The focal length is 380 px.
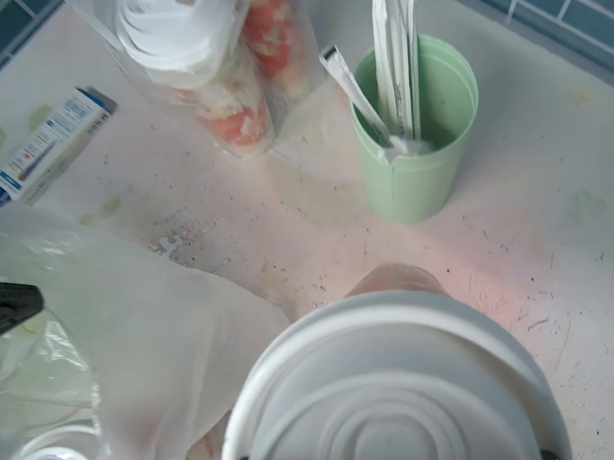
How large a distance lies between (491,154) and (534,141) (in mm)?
57

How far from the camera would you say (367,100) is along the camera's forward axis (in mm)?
314

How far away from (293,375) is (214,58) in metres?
0.303

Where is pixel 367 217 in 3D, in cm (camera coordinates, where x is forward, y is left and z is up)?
(44.9, -7.5, 1.3)

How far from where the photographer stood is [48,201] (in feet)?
1.752

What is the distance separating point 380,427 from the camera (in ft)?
0.243

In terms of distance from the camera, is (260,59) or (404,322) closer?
(404,322)

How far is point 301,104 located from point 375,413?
1.544 ft

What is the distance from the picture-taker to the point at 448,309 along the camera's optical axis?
0.259 feet

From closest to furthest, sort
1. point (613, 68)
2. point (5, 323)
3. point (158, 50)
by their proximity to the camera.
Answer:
point (5, 323)
point (158, 50)
point (613, 68)

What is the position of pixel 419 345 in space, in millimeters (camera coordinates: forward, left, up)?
(77, -24, -23)

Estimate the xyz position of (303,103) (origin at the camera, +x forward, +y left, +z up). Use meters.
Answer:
(0.508, -0.002, 0.148)

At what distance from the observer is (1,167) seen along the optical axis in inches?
21.22

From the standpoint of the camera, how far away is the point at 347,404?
7.6 centimetres

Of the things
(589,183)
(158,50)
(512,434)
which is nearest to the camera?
(512,434)

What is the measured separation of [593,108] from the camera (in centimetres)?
43.0

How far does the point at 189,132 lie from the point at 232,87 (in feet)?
0.524

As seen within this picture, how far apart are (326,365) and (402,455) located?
2.3cm

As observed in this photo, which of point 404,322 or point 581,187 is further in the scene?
point 581,187

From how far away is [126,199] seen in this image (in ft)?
1.689

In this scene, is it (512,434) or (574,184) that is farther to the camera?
(574,184)

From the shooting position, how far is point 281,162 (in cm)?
49.1

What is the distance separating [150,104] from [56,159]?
12.1cm
